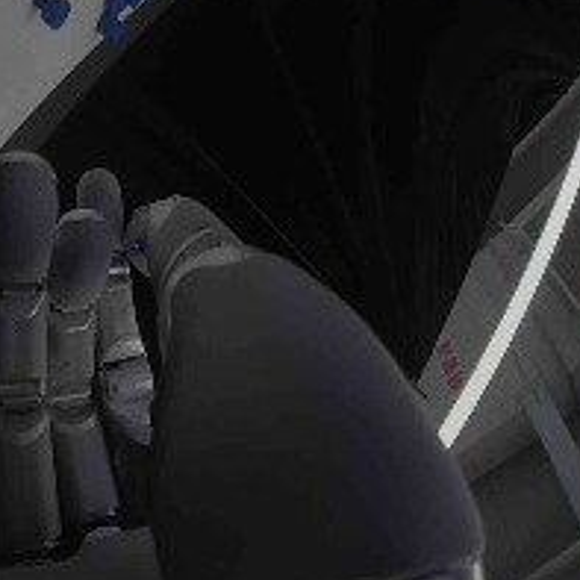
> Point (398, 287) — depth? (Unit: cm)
Approximately 123.7 centimetres.
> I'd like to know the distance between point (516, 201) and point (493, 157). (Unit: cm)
It's about 198.3 centimetres.
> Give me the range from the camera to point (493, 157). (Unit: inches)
53.7 inches from the camera.
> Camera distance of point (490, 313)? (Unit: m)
2.859 metres.
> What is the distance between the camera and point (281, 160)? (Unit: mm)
Maybe 836 millimetres.
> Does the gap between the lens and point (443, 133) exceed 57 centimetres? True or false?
true
